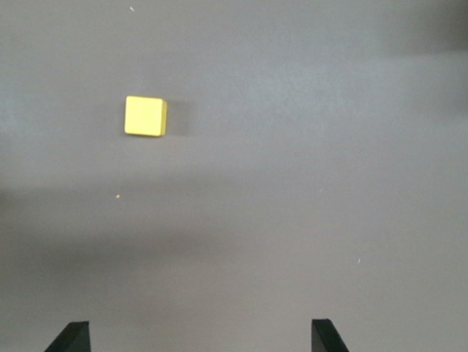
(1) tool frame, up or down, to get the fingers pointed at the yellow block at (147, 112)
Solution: up
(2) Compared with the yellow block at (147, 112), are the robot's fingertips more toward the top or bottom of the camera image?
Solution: bottom
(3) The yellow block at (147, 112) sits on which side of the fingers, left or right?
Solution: left
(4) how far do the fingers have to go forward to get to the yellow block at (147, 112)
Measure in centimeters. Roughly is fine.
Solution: 36 centimeters
